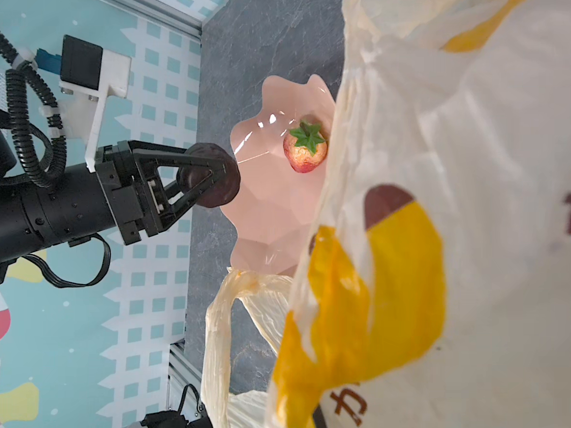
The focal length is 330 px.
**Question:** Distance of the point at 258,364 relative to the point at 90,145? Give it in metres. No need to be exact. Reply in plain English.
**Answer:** The estimated distance from the point at 258,364 to the point at 90,145 is 0.38 metres.

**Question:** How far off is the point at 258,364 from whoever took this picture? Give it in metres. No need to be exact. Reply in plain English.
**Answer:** The distance from the camera to the point at 258,364 comes out to 0.50 metres.

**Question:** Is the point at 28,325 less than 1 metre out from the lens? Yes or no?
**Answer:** Yes

